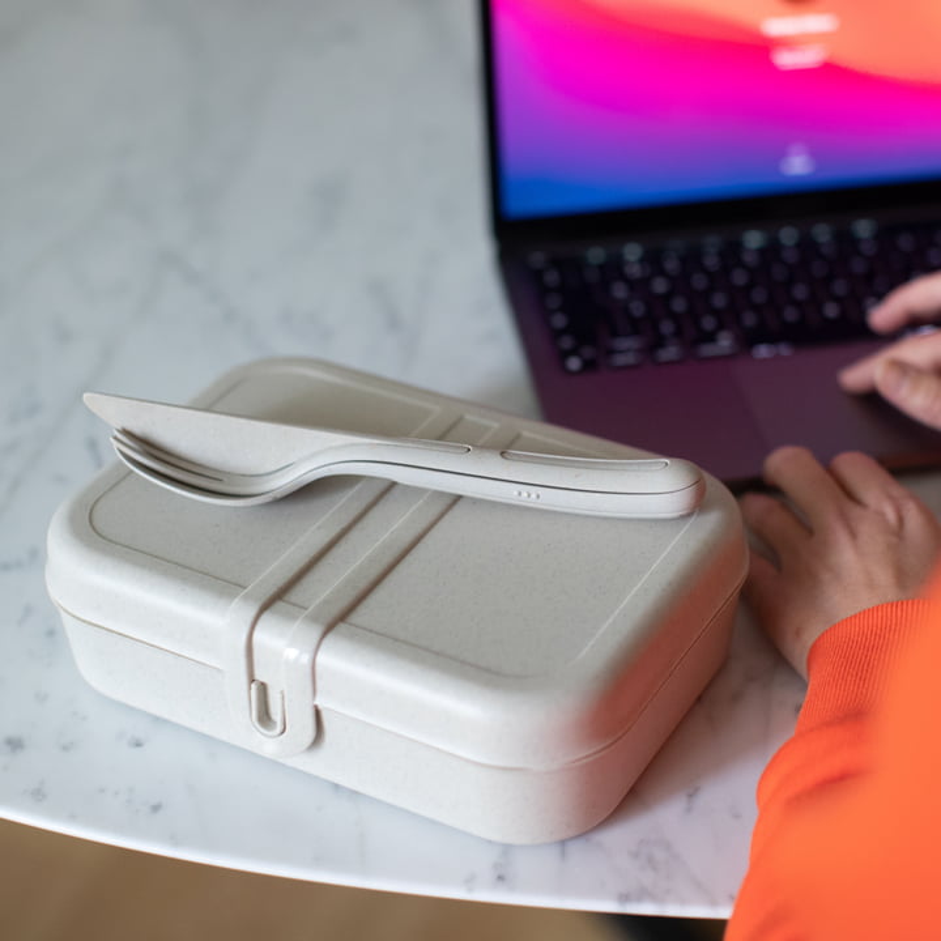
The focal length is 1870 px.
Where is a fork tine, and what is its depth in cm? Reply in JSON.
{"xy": [160, 456], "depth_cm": 61.4}
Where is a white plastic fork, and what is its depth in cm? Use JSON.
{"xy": [409, 462], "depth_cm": 59.7}
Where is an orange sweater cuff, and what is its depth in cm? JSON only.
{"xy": [856, 661], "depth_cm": 58.4}
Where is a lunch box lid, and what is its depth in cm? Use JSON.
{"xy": [403, 583], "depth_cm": 57.5}
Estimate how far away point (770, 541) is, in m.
0.66
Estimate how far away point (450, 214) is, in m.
0.88
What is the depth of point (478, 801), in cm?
55.6
